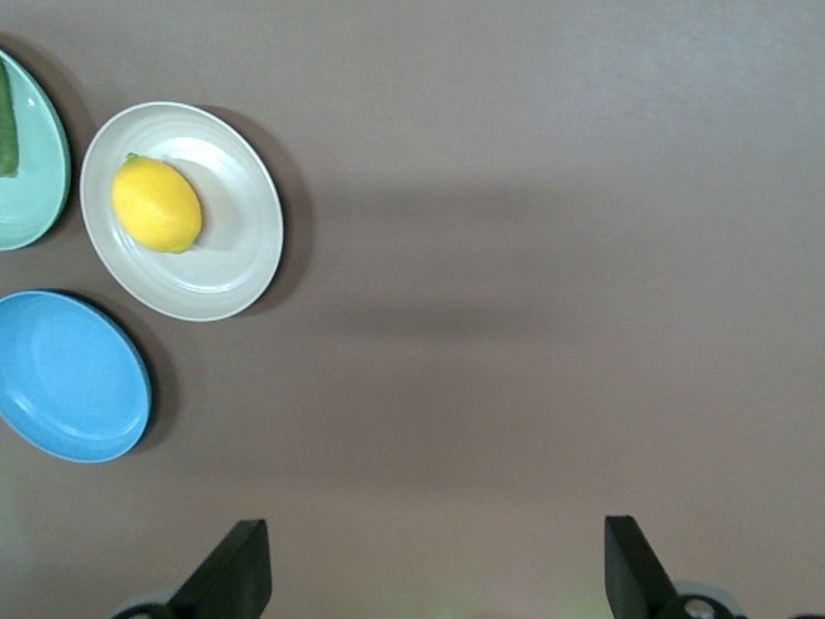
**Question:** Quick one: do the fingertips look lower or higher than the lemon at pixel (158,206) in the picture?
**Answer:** lower

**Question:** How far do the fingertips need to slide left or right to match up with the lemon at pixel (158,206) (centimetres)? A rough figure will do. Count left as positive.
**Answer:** 26

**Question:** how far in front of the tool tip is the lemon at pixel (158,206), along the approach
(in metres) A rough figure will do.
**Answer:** 0.34

